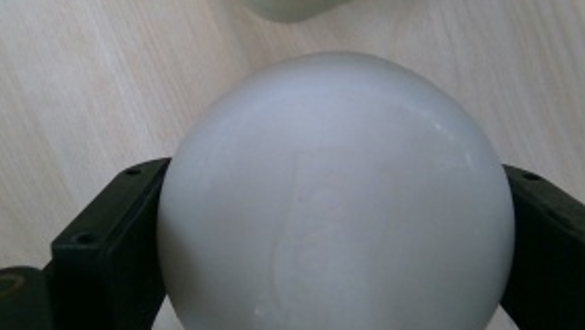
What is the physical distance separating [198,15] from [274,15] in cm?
3.1

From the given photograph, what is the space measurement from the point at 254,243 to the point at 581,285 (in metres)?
0.049

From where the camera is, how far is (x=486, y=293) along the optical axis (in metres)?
0.076

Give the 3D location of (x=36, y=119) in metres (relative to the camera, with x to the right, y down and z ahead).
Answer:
(-0.097, -0.017, 0.167)

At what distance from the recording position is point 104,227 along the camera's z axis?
6.9 cm

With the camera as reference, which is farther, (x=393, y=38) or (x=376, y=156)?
(x=393, y=38)

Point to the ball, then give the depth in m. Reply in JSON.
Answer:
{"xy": [337, 221], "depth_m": 0.071}

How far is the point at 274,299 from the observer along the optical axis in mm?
74

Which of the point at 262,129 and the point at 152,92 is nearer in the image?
the point at 262,129

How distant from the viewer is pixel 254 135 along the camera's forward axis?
7.1cm

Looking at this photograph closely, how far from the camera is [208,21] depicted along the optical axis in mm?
165

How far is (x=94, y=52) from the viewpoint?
0.541 feet

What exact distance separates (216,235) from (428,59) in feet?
0.409

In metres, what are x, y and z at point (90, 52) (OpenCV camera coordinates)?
(-0.076, -0.042, 0.165)

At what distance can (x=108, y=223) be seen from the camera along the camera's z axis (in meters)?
0.070

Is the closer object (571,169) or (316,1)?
(316,1)

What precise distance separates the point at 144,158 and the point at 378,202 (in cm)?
12.2

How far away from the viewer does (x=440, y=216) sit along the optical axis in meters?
0.072
